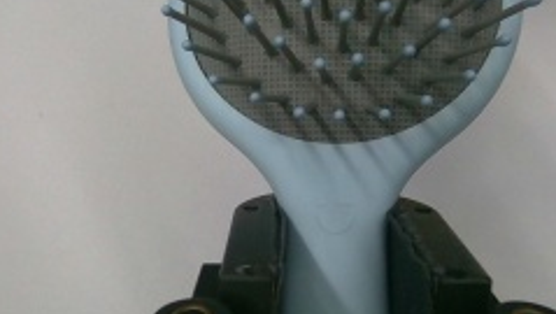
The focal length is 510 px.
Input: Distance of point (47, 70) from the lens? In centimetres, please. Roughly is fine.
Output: 25 centimetres.
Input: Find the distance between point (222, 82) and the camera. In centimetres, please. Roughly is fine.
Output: 8 centimetres.
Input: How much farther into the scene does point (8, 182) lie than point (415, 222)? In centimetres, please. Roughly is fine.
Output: 14 centimetres.
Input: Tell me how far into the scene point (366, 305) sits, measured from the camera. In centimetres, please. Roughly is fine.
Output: 8 centimetres.
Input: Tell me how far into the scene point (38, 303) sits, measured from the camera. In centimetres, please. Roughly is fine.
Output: 21 centimetres.
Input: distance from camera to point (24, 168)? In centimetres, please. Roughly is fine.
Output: 23 centimetres.
